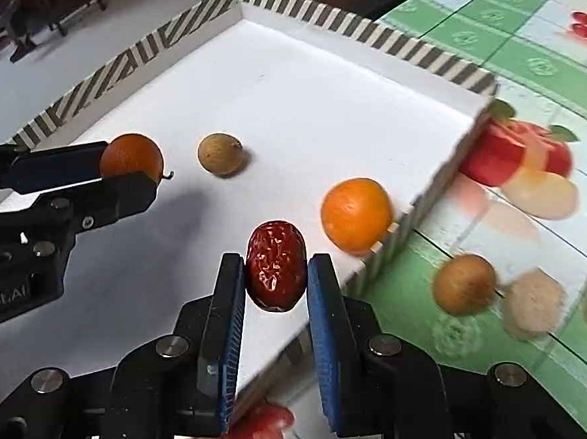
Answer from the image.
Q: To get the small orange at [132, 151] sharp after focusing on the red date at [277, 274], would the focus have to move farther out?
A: yes
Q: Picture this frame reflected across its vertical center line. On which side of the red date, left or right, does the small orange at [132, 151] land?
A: right
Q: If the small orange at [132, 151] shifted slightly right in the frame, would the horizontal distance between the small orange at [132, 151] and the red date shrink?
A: yes
